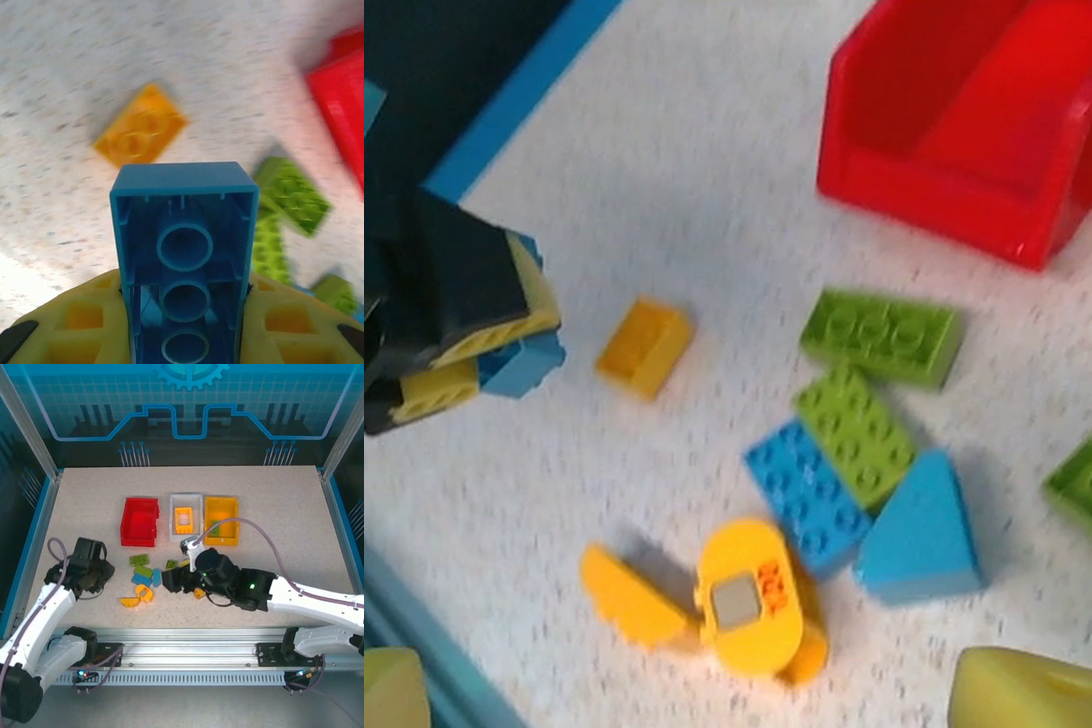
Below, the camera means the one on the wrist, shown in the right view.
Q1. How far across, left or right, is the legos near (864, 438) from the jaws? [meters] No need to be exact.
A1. 0.08m to the right.

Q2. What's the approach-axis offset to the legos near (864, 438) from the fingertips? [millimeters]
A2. 216mm.

